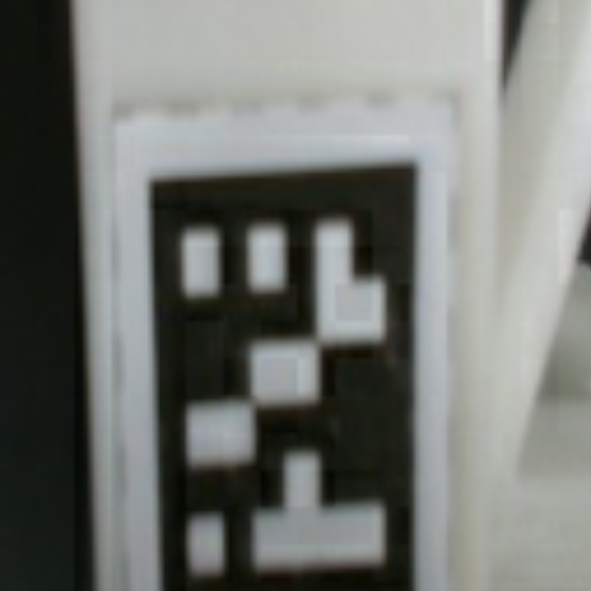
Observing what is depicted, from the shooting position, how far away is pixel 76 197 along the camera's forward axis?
0.198 m

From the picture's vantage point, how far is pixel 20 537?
20.7 centimetres

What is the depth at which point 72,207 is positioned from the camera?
0.198m

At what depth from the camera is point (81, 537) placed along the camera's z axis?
20.9 centimetres
